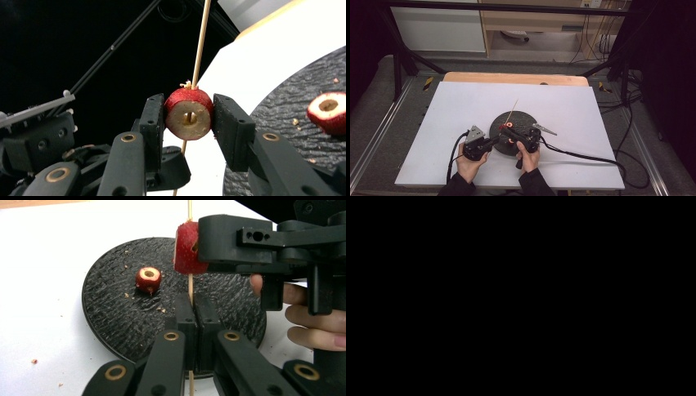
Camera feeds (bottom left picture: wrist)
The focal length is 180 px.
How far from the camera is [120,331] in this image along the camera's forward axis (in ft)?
0.529

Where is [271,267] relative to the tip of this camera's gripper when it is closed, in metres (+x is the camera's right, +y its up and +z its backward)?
(0.067, 0.032, -0.024)

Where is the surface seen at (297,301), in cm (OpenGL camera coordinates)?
(10.1, -0.3, -14.4)

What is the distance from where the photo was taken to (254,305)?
8.32 inches

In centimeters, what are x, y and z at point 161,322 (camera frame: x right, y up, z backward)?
(-1.2, -2.6, -18.5)

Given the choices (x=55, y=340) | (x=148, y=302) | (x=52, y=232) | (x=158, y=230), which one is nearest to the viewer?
(x=55, y=340)

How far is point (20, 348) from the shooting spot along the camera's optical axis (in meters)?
0.154

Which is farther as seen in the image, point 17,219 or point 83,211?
point 83,211

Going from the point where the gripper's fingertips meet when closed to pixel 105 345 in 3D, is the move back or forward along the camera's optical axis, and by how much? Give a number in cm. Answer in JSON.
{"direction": "forward", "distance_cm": 3.2}

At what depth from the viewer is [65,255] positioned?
0.243m

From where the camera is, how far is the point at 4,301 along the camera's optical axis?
181 mm

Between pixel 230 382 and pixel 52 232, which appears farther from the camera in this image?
pixel 52 232

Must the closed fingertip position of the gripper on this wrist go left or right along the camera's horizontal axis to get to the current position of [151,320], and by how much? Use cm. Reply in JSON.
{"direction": "left", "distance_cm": 3.2}

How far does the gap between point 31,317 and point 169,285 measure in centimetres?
14.9

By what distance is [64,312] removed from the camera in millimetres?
185

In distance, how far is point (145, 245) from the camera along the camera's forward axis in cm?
25.6

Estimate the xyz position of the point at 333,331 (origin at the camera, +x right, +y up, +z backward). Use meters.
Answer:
(0.109, -0.023, -0.120)

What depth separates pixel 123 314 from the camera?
179 millimetres

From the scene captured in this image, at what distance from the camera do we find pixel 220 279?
244 millimetres

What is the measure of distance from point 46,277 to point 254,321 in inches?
9.82

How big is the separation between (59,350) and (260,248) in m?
0.178

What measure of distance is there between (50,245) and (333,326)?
0.327m

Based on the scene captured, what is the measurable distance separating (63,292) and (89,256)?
71mm

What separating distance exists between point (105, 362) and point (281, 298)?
0.161 meters

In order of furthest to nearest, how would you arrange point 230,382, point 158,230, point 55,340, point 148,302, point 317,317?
point 158,230 > point 148,302 > point 55,340 > point 317,317 > point 230,382

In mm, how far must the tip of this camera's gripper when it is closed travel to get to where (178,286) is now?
116

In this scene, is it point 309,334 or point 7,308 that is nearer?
point 309,334
